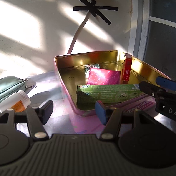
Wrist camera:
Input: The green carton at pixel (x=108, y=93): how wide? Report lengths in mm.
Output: 47
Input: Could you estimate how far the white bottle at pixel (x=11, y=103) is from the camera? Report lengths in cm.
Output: 22.4
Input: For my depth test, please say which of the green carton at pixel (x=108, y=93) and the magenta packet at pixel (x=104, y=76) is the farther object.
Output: magenta packet
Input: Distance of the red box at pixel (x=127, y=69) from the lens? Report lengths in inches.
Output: 14.0
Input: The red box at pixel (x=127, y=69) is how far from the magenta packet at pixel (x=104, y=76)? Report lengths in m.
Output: 0.098
